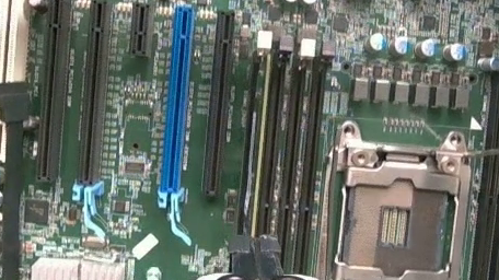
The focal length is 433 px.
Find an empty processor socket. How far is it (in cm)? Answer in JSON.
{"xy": [397, 222], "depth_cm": 22.1}
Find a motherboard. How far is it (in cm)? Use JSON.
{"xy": [137, 122], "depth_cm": 21.7}
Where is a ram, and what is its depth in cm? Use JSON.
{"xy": [258, 145], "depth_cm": 21.7}
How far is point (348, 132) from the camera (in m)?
0.221
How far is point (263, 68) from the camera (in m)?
0.213
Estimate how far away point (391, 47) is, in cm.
21.5
